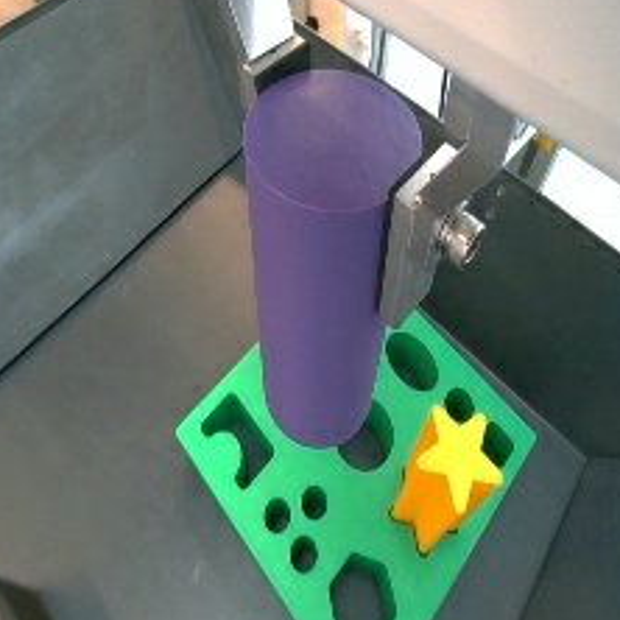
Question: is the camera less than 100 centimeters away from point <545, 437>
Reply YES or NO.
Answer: YES

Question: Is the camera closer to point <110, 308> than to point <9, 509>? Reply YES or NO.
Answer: NO

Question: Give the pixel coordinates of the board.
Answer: <305, 618>

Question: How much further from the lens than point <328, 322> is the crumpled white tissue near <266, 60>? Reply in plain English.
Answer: I can't answer that: there isn't a crumpled white tissue in the photo.

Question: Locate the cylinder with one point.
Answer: <328, 255>

